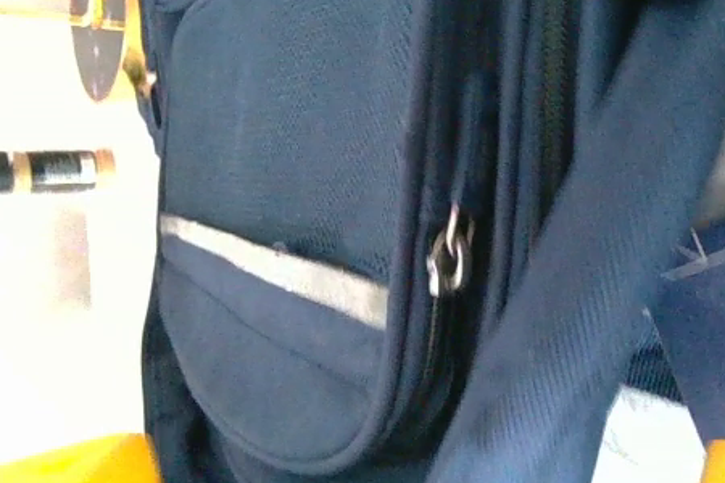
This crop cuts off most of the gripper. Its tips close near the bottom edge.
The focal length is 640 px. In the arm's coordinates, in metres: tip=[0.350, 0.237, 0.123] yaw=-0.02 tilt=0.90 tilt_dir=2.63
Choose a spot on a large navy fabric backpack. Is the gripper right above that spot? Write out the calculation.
Large navy fabric backpack: pixel (437, 107)
Going straight down, the gripper lands at: (719, 358)
Error right in the image ≈ -0.038 m
Error up in the image ≈ 0.060 m
Image right, in the arm's axes = (cos(yaw), sin(yaw)) = (cos(-0.02), sin(-0.02)) = (1.000, -0.020)
Image up, in the arm's axes = (-sin(yaw), cos(yaw)) = (0.020, 1.000)
Move = error right * image right + error up * image up = -0.038 * (1.000, -0.020) + 0.060 * (0.020, 1.000) = (-0.037, 0.061) m
Target = tip + move = (0.350, 0.237) + (-0.037, 0.061) = (0.313, 0.298) m
Distance to move = sqrt((-0.037)^2 + 0.061^2) = 0.071 m
Lined up (within 0.02 m)? 0.071 >= 0.02, so no
